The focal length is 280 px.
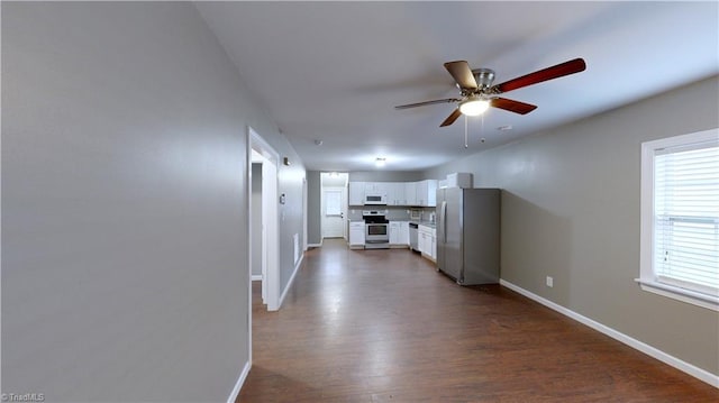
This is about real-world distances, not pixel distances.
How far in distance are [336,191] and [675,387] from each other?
9.68m

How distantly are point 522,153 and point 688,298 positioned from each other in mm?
2643

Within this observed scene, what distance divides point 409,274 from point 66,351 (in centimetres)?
526

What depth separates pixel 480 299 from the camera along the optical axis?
13.8ft

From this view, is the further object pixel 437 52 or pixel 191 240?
pixel 437 52

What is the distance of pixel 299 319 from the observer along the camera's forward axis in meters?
3.41

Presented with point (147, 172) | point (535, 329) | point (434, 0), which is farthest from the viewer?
point (535, 329)

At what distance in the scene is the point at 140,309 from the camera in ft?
3.38

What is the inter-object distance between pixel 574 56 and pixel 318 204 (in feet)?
24.5

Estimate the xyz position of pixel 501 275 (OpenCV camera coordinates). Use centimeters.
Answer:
(252, 131, 497)

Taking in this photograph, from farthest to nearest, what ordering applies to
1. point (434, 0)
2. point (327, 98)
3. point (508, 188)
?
point (508, 188)
point (327, 98)
point (434, 0)

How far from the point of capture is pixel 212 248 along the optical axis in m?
1.68

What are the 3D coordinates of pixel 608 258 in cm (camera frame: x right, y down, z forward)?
(272, 63, 307)

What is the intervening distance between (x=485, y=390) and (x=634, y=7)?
2.60 m

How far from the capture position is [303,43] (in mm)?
1756

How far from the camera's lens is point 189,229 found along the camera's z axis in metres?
1.39

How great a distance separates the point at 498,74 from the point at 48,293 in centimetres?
268

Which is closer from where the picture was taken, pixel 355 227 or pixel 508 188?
pixel 508 188

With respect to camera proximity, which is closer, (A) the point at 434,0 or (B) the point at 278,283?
(A) the point at 434,0

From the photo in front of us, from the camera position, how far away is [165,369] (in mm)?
1194

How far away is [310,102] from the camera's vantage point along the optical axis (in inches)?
110

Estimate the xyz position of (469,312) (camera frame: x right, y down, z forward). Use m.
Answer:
(1.43, 1.45, 3.66)

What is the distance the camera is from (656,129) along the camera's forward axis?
8.62 feet
